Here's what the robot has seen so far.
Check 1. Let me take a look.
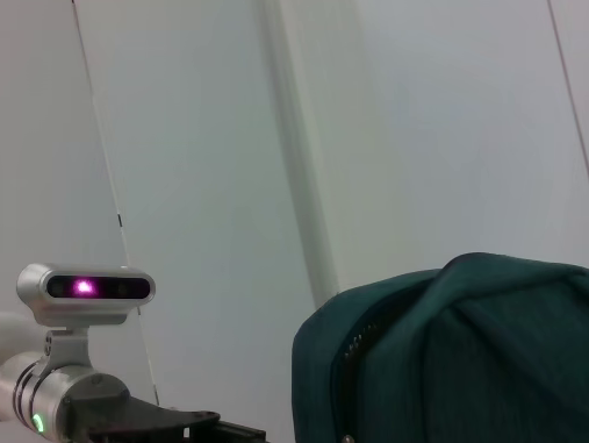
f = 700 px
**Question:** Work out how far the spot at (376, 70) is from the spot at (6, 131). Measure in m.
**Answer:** My estimate is 0.81 meters.

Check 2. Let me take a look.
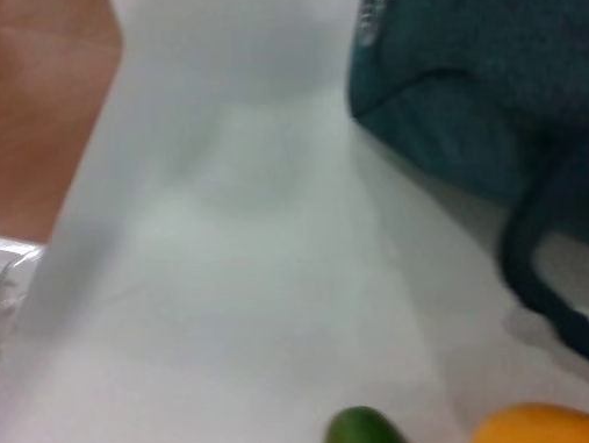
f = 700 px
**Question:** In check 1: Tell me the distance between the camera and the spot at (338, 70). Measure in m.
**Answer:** Roughly 1.13 meters.

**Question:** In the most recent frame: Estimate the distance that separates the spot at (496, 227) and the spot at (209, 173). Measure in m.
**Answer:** approx 0.14 meters

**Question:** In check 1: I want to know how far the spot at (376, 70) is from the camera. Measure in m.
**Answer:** Approximately 1.01 meters.

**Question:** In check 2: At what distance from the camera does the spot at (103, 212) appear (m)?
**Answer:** Its depth is about 0.33 meters.

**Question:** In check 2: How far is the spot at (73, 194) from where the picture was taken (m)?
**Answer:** I'd estimate 0.34 meters.

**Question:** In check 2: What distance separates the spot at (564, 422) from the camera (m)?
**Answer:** 0.25 meters or so.

